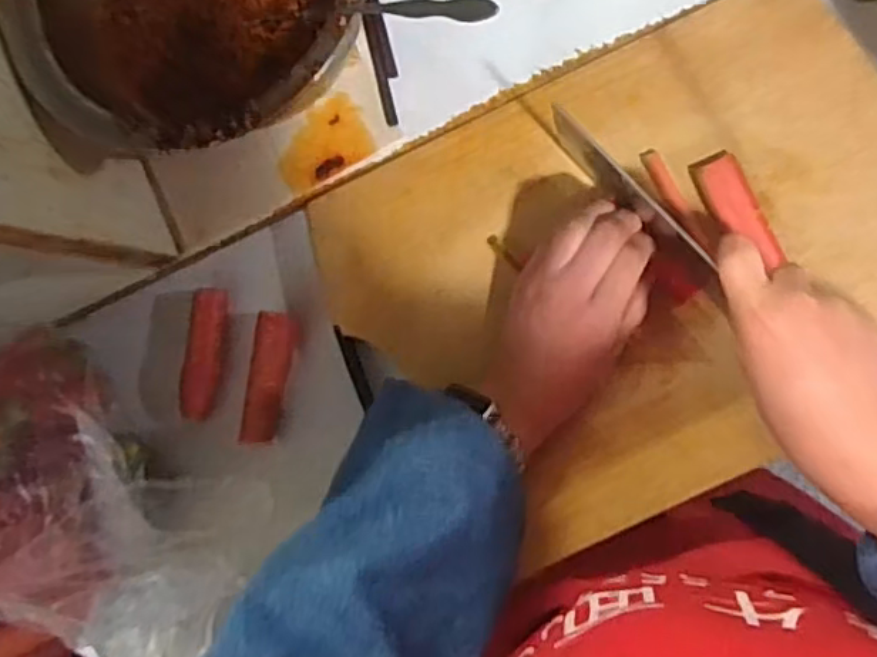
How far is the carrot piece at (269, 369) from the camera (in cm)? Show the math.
Edges: (280, 311), (260, 444)
Real size ~ 8.8 cm
Apparent size = sqrt((280 - 260)**2 + (444 - 311)**2) = 134 px
Focal length ~ 810 px
Distance = focal length * real size / apparent size = 810 * 8.8 / 134 = 53.2 cm
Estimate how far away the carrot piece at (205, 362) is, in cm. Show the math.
Edges: (215, 287), (195, 421)
Real size ~ 9.1 cm
Apparent size = sqrt((215 - 195)**2 + (421 - 287)**2) = 135 px
Distance = focal length * real size / apparent size = 810 * 9.1 / 135 = 54.6 cm
